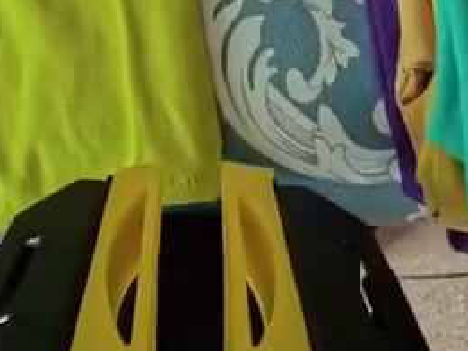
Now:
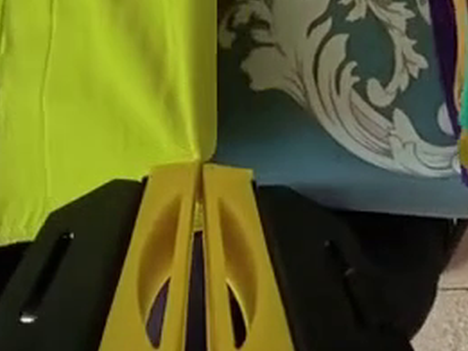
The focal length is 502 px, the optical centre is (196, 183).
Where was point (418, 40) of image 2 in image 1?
[348, 23]
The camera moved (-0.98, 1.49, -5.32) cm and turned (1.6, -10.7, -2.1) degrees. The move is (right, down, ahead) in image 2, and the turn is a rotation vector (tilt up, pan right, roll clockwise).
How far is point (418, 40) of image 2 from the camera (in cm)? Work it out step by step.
In image 1: (348, 23)
Lens distortion: too large to triangulate
Depth: about 27.6 cm
